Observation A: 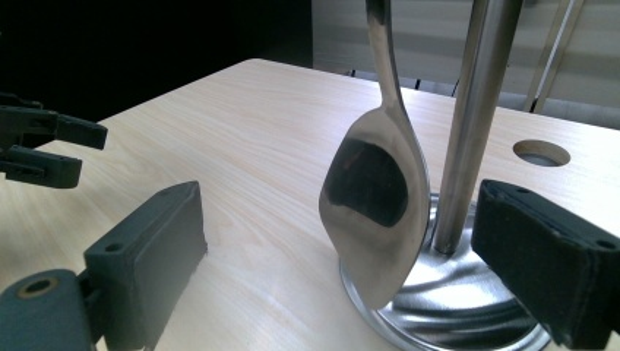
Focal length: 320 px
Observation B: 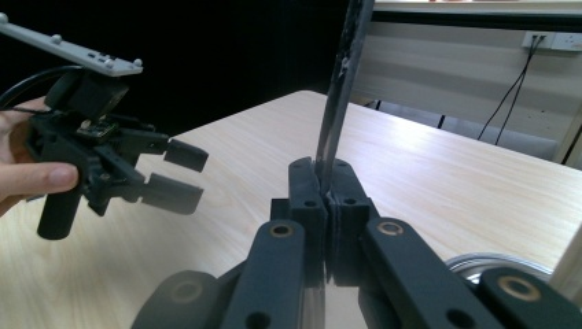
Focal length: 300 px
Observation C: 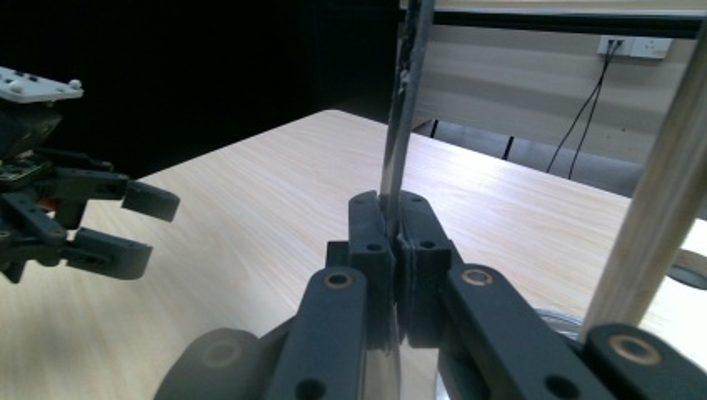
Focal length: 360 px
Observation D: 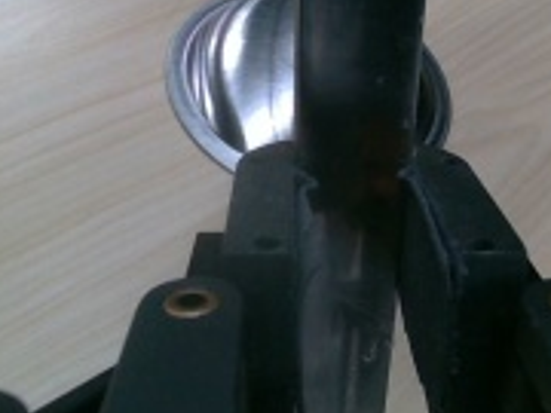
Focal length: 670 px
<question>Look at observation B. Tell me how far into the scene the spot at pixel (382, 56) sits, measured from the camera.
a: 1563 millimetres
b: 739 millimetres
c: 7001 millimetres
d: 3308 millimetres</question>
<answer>a</answer>
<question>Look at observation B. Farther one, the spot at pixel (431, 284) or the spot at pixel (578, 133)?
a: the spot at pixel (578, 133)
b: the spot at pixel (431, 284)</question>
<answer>a</answer>
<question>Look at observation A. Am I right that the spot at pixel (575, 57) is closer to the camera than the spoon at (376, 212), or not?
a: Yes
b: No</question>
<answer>b</answer>
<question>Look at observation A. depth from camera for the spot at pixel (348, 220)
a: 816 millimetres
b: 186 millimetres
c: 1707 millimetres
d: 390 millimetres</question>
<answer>b</answer>
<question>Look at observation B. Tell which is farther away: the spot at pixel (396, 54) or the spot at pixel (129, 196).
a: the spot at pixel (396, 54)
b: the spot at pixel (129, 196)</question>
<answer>a</answer>
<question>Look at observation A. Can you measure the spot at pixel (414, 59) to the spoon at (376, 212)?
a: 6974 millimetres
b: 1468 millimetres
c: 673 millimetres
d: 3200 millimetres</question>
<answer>b</answer>
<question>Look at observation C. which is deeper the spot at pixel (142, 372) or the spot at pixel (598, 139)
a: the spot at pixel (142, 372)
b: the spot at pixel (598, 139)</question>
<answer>b</answer>
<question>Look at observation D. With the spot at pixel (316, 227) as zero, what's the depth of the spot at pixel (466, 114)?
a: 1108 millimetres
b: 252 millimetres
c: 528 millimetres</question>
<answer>b</answer>
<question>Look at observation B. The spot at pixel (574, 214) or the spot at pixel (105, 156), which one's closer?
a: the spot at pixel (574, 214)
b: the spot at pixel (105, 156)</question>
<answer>b</answer>
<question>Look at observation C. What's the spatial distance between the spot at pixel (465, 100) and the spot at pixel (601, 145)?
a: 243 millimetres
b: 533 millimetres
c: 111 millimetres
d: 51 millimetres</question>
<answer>b</answer>
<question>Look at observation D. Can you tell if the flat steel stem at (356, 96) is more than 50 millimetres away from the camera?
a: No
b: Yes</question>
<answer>b</answer>
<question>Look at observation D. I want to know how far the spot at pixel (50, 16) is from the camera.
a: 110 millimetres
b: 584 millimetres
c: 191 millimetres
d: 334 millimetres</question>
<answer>d</answer>
